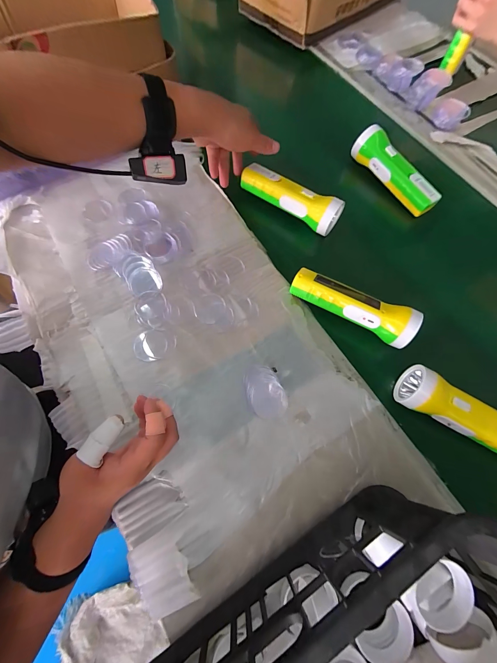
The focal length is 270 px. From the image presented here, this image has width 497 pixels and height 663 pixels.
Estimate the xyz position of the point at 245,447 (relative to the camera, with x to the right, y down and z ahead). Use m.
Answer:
(-0.005, 0.141, 0.315)

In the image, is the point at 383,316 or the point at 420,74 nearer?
the point at 383,316

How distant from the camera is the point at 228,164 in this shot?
465 millimetres

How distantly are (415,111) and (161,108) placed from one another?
1.746 feet

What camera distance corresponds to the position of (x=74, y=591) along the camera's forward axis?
0.78 metres

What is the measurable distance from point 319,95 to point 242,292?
638 millimetres

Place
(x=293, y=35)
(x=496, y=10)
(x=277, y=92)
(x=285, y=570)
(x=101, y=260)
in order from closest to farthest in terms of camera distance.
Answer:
(x=285, y=570) < (x=101, y=260) < (x=496, y=10) < (x=293, y=35) < (x=277, y=92)

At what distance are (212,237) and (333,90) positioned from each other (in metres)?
0.56

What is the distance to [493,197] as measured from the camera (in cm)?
50.7

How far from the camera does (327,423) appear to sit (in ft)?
1.08

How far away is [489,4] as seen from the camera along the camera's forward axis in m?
0.52

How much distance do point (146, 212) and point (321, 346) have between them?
33.4 centimetres

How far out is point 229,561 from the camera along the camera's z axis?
0.903 ft

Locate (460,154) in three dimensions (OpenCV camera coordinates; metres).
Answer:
(0.381, -0.315, 0.538)

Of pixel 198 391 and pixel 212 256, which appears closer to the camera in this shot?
pixel 198 391

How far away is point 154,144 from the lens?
0.34 meters

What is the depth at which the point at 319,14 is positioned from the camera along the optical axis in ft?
1.96

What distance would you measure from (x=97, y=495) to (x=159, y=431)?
0.253ft

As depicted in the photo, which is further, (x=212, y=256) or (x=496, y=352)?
(x=496, y=352)

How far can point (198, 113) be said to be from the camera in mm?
348

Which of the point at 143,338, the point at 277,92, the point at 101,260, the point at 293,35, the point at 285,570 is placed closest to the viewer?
the point at 285,570

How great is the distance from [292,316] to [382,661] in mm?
353

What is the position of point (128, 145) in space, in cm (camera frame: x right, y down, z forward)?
(-14.3, -21.6, 32.7)
